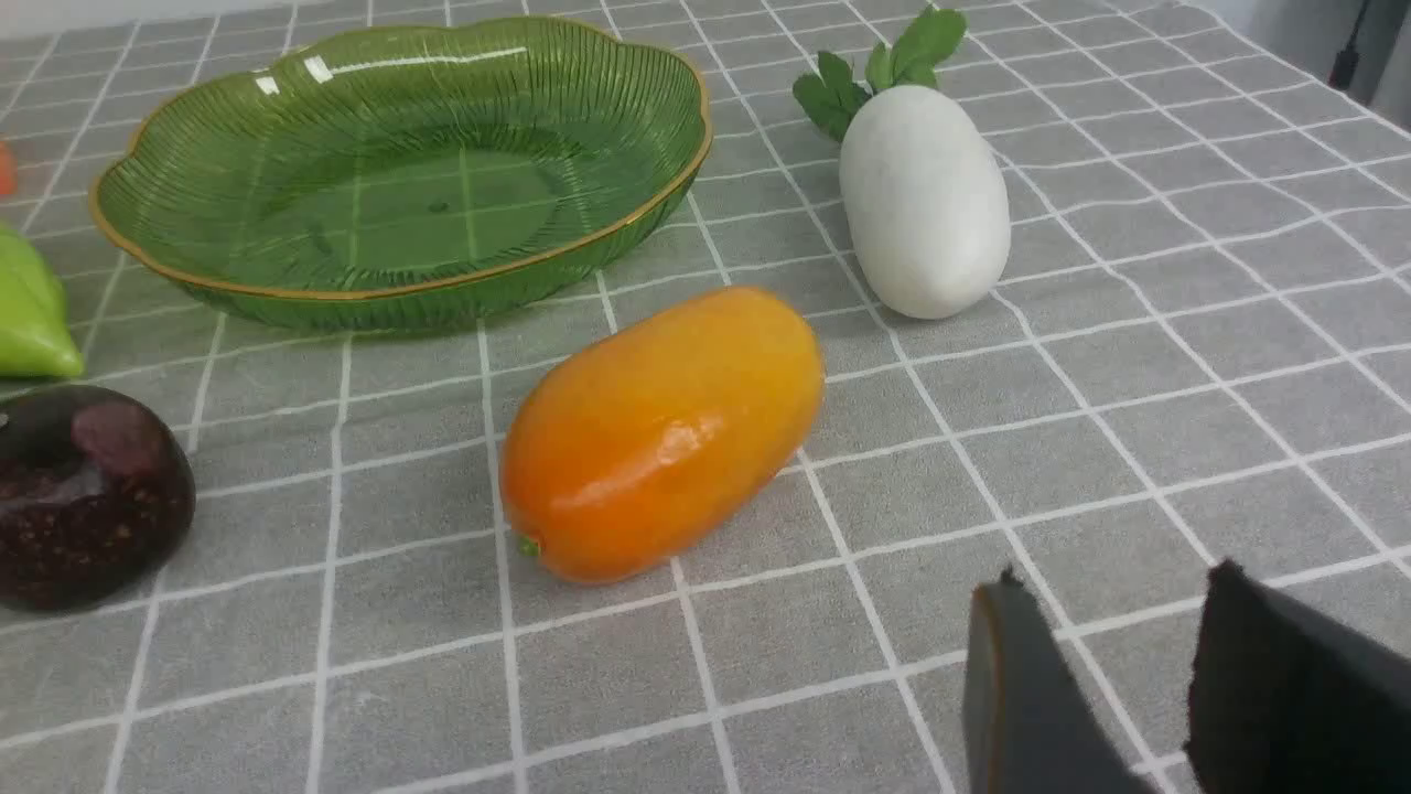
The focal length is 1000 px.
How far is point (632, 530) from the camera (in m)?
0.252
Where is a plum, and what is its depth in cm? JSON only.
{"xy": [95, 470], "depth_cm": 26.1}
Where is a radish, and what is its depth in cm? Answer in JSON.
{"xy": [918, 172], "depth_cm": 35.4}
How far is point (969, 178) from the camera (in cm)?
35.2
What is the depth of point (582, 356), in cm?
27.7
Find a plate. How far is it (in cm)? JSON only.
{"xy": [389, 183], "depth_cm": 46.4}
